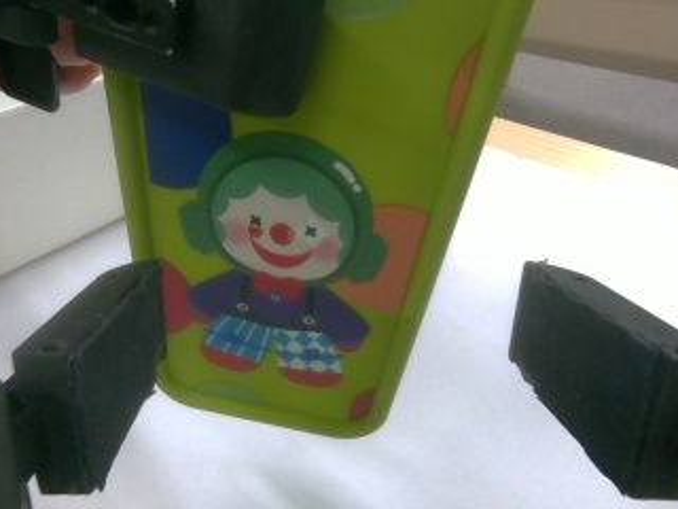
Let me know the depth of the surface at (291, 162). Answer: Roughly 9.2 centimetres.
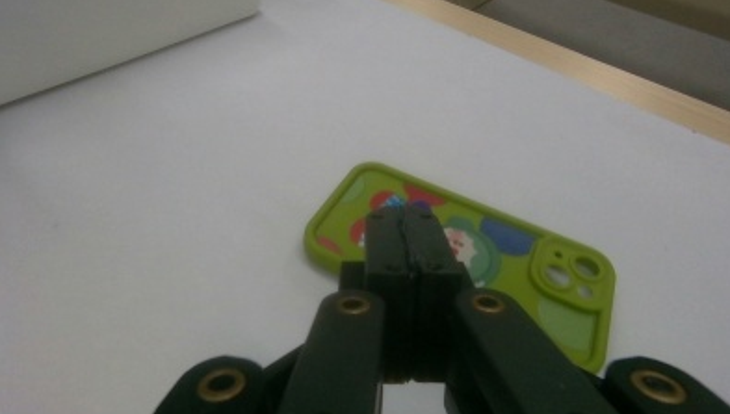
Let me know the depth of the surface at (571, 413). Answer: Roughly 4.7 centimetres.
